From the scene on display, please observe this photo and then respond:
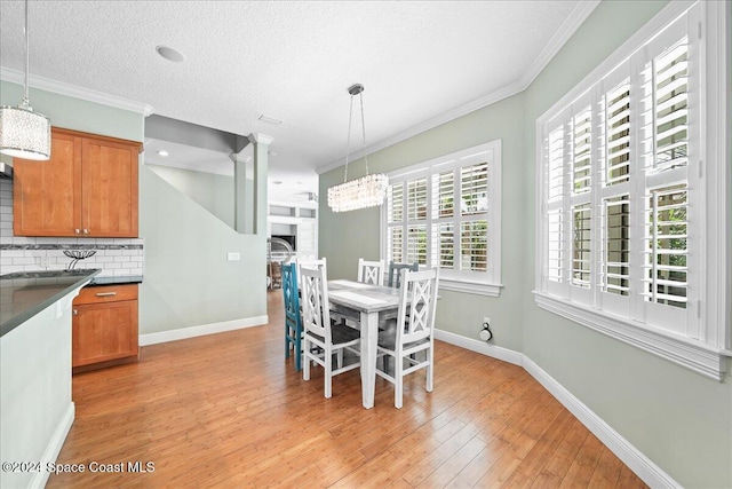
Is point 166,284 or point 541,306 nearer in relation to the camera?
point 541,306

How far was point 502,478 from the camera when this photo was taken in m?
1.62

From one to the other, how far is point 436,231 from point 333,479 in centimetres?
296

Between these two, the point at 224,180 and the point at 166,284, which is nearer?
the point at 166,284

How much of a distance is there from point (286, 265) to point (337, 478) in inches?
72.6

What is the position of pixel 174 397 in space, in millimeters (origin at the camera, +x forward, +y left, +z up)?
(2451, 1557, -1245)

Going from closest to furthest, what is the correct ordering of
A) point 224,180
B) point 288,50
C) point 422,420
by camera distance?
point 422,420
point 288,50
point 224,180

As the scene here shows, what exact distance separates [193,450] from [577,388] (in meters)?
2.61

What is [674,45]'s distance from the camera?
1.47 meters

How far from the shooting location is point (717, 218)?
126cm

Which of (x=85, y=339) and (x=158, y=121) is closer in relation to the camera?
(x=85, y=339)

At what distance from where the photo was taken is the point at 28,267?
9.95ft

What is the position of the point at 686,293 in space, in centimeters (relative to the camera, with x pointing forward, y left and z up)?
(142, -150, -23)

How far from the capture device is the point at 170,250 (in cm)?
390

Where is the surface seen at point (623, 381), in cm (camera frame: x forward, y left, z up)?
(178, -152, -81)

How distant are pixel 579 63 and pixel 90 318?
15.4 ft

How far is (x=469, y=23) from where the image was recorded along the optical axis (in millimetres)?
2227

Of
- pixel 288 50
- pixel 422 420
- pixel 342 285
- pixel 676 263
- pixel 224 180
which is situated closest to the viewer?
pixel 676 263

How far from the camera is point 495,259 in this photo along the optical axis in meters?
3.30

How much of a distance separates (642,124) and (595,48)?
754mm

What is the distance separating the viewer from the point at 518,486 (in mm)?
1571

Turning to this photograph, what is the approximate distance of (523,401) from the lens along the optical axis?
2400 millimetres

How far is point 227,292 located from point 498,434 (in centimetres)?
378
